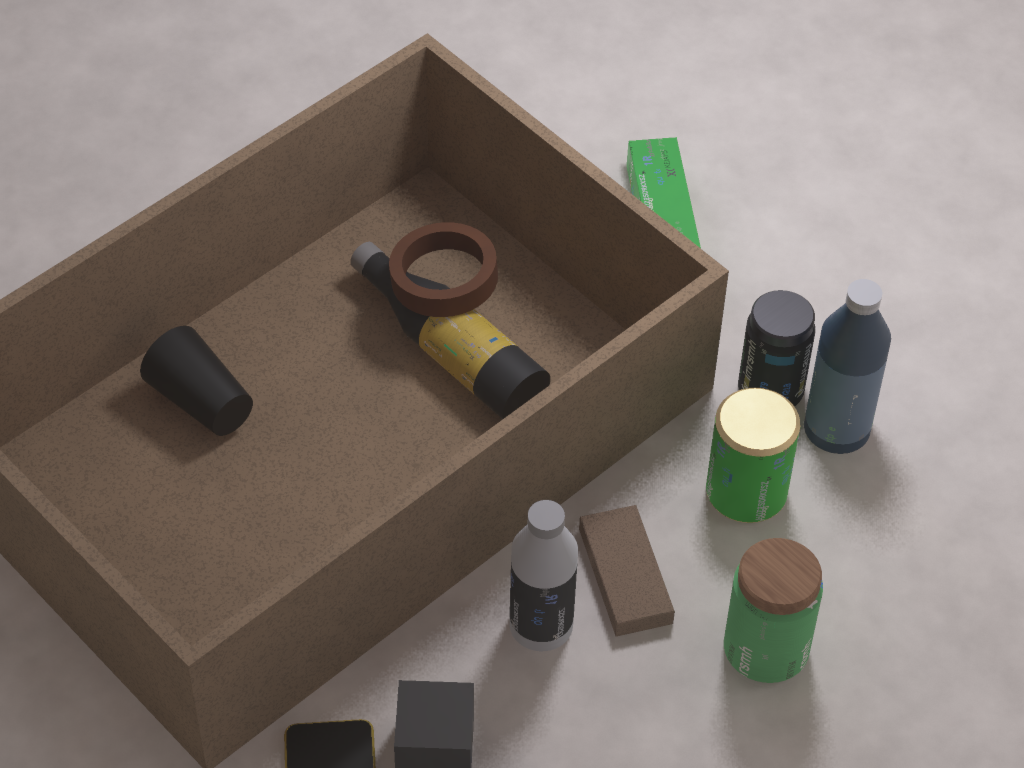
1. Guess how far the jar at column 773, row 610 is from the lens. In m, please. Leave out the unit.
1.96
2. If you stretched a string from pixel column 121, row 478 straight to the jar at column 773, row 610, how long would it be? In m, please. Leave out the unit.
0.61
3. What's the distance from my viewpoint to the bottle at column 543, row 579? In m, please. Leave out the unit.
1.97
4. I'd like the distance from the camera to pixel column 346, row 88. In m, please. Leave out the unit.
2.24
